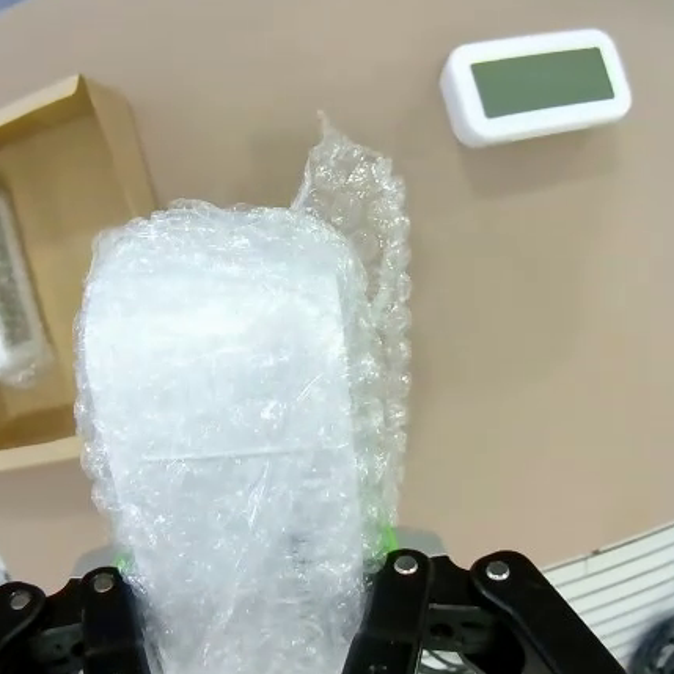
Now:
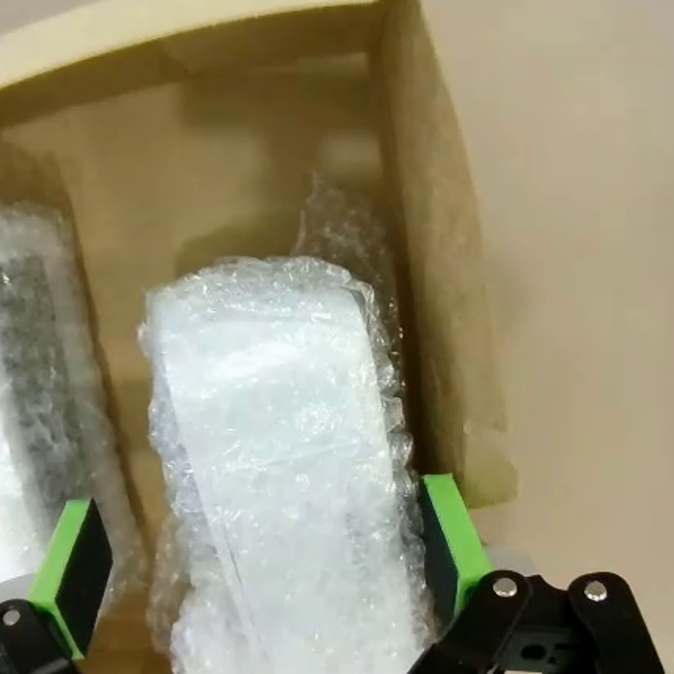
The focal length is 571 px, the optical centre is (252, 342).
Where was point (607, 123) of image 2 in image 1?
[241, 105]
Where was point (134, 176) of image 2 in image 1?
[36, 173]
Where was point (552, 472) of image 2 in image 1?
hidden
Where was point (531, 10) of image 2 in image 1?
[198, 63]
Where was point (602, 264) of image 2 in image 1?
[248, 173]
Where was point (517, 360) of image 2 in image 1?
hidden
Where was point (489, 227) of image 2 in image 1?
[187, 167]
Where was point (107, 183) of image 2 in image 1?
[25, 177]
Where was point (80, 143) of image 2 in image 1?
[13, 162]
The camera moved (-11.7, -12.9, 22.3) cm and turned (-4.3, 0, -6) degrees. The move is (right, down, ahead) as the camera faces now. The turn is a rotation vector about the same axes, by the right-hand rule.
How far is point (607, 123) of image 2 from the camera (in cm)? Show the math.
In image 1: (241, 105)
Lens distortion: too large to triangulate
Estimated depth ~ 16.9 cm
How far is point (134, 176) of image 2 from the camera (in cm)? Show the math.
In image 1: (36, 173)
Lens distortion: too large to triangulate
Estimated depth ~ 19.6 cm
